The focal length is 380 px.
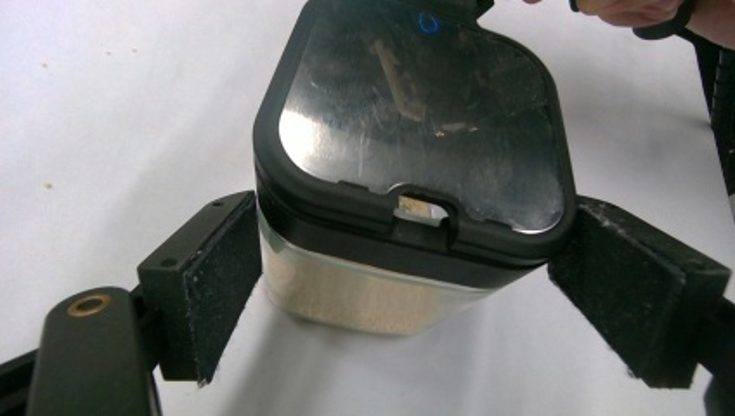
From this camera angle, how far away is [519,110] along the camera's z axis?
9.8 cm

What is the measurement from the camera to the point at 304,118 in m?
0.082

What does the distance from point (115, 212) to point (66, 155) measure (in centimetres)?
3.5

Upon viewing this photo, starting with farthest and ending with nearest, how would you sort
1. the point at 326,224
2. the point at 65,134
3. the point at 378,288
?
1. the point at 65,134
2. the point at 378,288
3. the point at 326,224

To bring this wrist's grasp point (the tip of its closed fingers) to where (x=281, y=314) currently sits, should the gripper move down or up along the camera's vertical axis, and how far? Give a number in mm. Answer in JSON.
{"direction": "down", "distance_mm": 39}

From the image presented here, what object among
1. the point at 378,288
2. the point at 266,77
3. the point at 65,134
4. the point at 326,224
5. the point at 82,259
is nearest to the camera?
the point at 326,224

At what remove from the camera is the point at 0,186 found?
5.62 inches

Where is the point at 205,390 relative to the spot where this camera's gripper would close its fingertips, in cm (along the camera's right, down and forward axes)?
(-6.4, 6.0, 1.4)

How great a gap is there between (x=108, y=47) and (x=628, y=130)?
311mm

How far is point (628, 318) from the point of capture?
74mm

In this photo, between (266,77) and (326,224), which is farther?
(266,77)

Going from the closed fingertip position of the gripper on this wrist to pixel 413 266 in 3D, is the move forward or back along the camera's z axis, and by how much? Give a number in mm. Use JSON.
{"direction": "back", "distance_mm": 24}

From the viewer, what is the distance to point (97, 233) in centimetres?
14.2

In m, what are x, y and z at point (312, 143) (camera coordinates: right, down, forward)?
(-0.012, -0.014, 0.080)

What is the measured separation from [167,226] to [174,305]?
96 mm

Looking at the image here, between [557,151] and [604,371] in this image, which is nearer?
[557,151]

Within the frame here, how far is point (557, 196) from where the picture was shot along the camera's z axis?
79mm

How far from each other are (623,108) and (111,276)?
31.2 cm

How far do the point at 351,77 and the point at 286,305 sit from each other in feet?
0.279

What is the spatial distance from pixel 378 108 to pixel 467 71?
0.030m

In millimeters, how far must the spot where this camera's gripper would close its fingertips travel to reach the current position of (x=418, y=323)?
43

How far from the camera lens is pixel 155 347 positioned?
6.6 centimetres

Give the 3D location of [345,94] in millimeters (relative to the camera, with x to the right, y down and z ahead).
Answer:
(-5, -27, 88)

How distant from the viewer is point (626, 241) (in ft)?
0.242

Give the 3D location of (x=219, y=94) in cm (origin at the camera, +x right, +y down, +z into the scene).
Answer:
(-7.4, -5.7, 18.8)

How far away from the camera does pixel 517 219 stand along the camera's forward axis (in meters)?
0.083

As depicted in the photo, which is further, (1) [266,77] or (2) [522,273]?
(1) [266,77]
